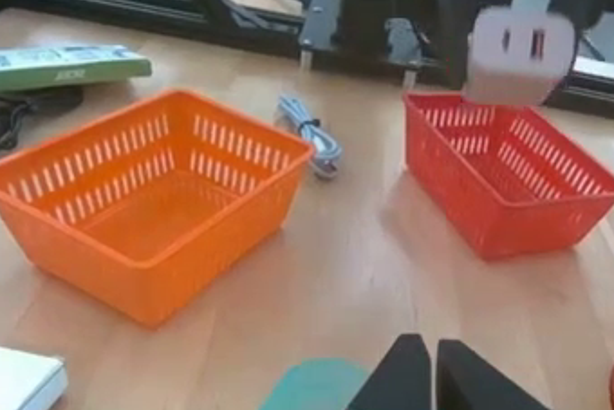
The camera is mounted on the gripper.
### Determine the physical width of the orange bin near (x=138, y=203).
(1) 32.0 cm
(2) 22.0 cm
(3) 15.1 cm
3

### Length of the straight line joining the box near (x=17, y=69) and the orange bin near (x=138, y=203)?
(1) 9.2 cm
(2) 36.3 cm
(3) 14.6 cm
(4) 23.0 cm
3

